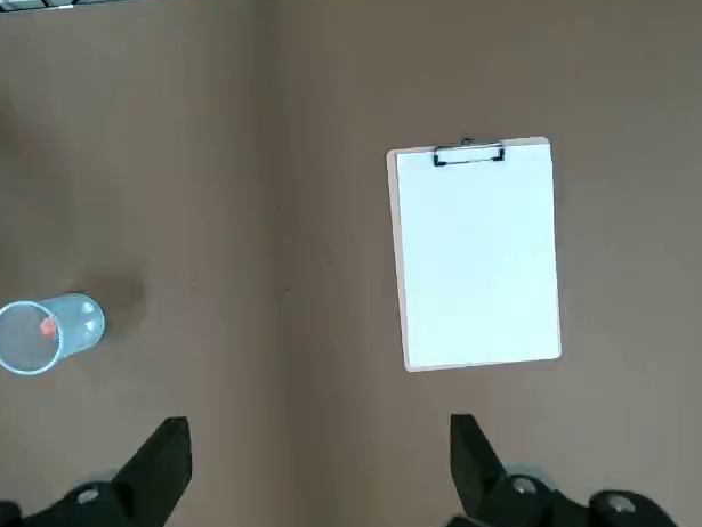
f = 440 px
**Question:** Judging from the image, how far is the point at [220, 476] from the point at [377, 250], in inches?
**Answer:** 15.6 in

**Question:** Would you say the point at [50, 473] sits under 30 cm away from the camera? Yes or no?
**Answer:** no

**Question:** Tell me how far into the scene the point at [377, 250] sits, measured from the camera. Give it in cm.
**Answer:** 61.5 cm

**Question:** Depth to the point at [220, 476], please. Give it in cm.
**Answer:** 63.2 cm

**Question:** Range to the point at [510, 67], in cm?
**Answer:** 60.0 cm

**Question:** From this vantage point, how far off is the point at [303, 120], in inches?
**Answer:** 23.7 in

